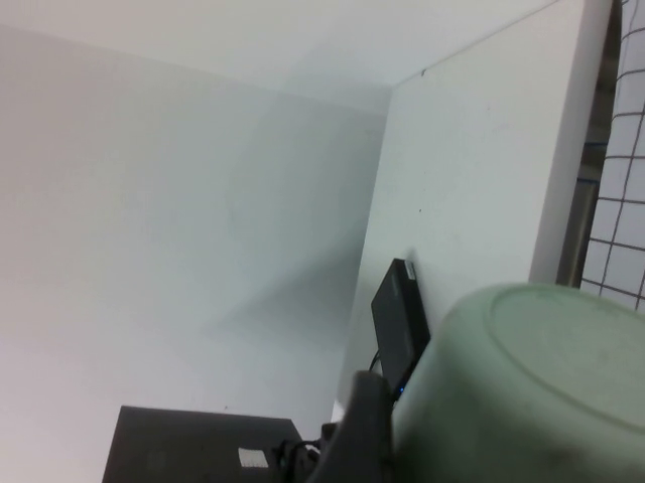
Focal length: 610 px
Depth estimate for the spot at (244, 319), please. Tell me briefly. 4.5 feet or so.
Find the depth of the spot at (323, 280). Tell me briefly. Around 4.6 feet.
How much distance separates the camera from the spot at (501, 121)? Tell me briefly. The spot at (501, 121) sits about 2.5 feet away.
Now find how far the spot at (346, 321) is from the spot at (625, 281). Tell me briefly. Just about 3.0 feet.
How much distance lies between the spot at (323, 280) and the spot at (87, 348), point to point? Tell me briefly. Approximately 1.8 feet.
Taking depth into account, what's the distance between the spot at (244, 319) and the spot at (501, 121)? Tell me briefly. I'd say 2.6 feet.
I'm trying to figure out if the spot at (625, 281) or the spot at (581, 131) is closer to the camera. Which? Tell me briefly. The spot at (625, 281) is in front.
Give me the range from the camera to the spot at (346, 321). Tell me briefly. 4.7 feet from the camera.
